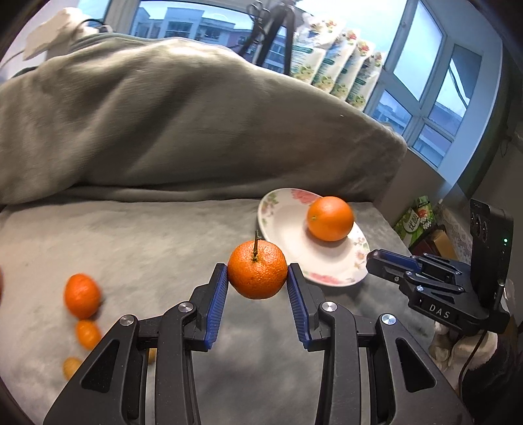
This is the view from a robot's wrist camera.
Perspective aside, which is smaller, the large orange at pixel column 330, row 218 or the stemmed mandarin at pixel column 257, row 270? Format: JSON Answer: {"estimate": "stemmed mandarin"}
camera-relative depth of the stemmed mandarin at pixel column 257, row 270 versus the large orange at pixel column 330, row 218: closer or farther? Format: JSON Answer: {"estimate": "closer"}
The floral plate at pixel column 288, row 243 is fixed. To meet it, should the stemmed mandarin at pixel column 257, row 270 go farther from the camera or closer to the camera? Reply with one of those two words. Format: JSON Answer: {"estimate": "farther"}
